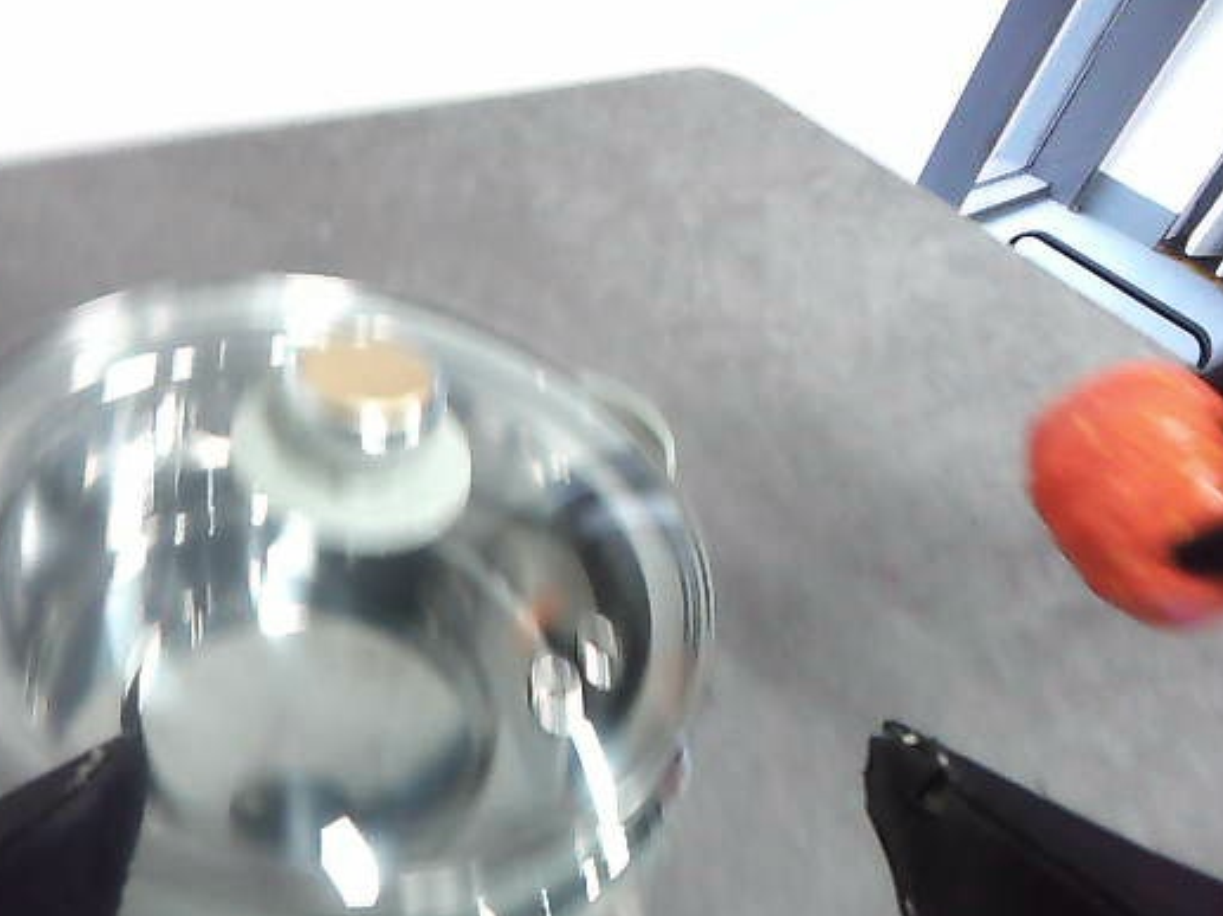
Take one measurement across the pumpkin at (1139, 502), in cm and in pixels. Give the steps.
Actual size ≈ 8.8 cm
Edge pixels: (1139, 363), (1139, 618)
Size in the image = 618 − 363 = 255 px
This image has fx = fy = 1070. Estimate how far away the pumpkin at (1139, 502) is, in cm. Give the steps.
Distance = focal length × actual size / size in the image = 1070 × 8.8 / 255 = 36.9 cm
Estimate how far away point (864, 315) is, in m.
0.802
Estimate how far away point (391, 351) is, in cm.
31.8
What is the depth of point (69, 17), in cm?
67.8
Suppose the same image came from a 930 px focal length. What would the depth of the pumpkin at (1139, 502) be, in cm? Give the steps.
Distance = focal length × actual size / size in the image = 930 × 8.8 / 255 = 32.1 cm
